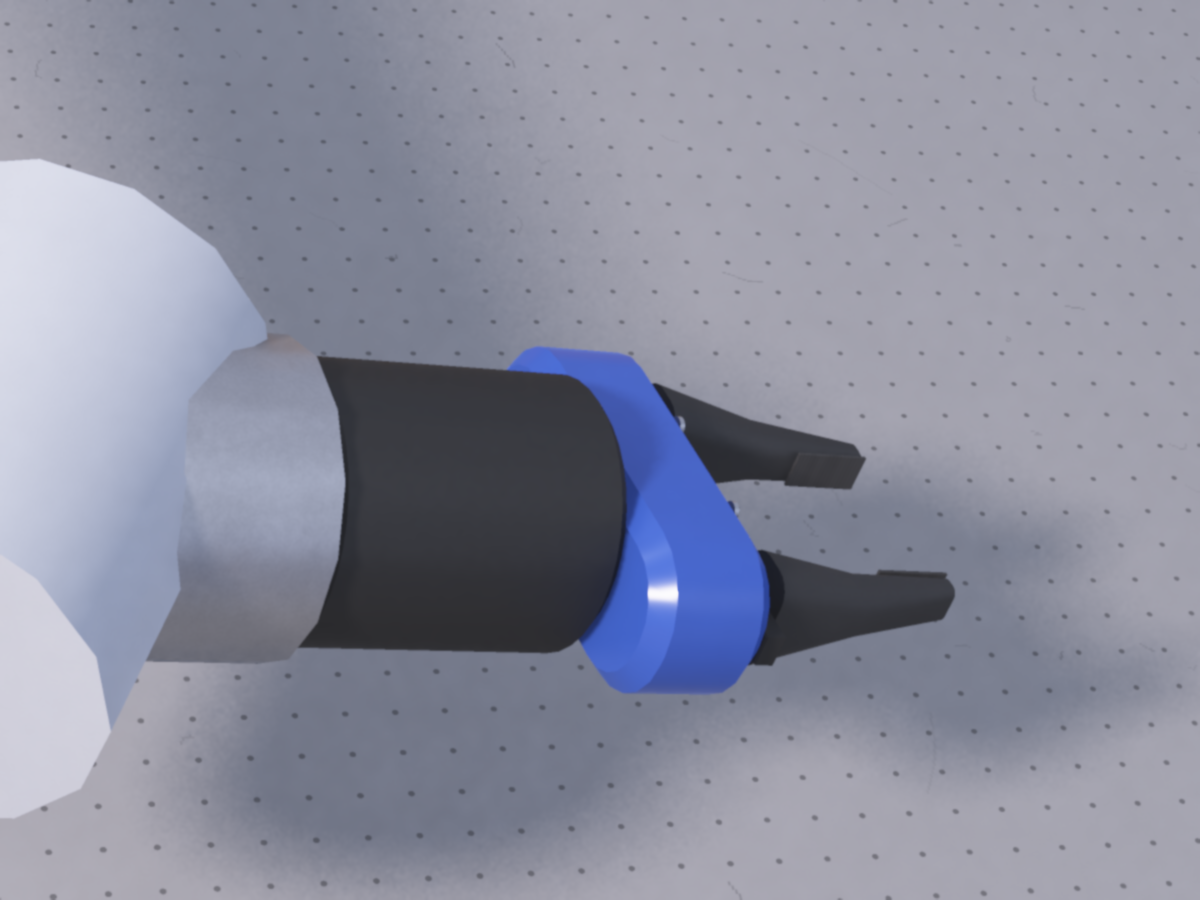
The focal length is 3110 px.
> Depth reading at the point at <303, 659>?
35.2 inches
> Quick check: how far is the point at <180, 445> from the point at <826, 790>?
11.6 inches
> What's the camera's distance to the point at <826, 790>?
35.4 inches
> Determine whether the point at <241, 119> or the point at <768, 622> is closer to the camera.
the point at <768, 622>
> In this photo, does the point at <58, 776> lie less than 20 inches from the point the shot was taken from? Yes or no?
no
> The point at <727, 443> is how far from the camera?
31.7 inches
